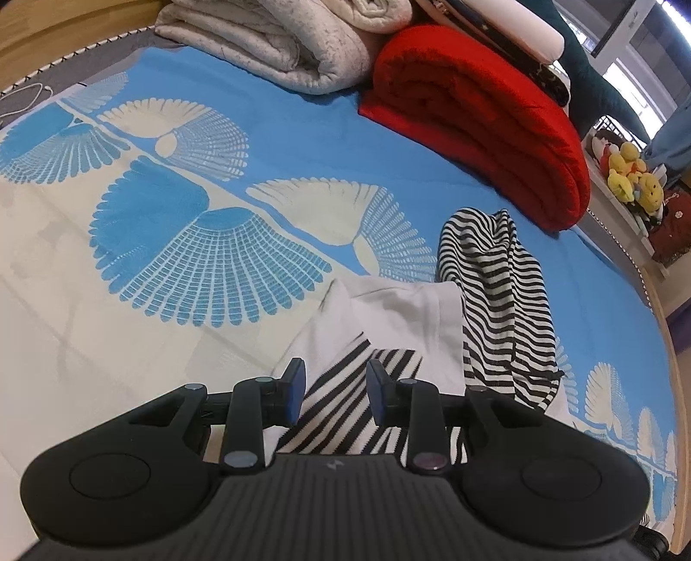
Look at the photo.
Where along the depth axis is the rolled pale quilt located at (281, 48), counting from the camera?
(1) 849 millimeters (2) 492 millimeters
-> 2
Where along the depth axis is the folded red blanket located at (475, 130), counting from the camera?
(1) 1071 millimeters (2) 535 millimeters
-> 2
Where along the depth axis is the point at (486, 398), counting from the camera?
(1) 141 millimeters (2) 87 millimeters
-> 2
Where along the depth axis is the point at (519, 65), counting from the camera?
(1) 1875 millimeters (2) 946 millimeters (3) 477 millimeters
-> 3
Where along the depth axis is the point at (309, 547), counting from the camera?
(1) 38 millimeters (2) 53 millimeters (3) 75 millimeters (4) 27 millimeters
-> 1
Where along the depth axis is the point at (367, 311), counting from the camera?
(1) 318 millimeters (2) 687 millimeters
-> 1
